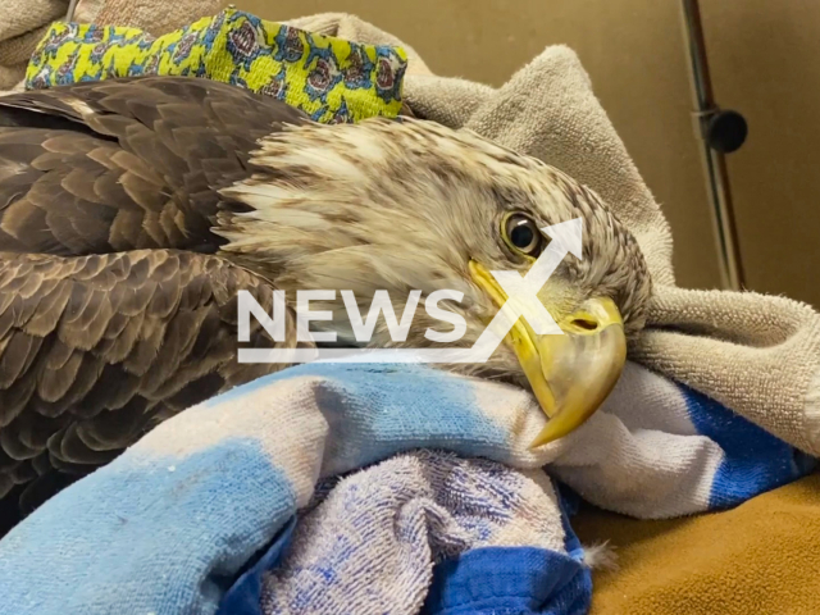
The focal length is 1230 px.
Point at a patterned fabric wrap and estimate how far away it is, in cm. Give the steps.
Pixel: (233, 60)
Endpoints: (39, 45), (402, 78)
Apparent size = √((402 − 39)² + (78 − 45)²) = 364 px
True size ≈ 14.5 cm
Distance = focal length × true size ÷ apparent size = 1230 × 14.5 ÷ 364 = 49.0 cm
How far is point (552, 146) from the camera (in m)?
0.479
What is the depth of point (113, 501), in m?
0.303
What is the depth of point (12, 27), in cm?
58.3
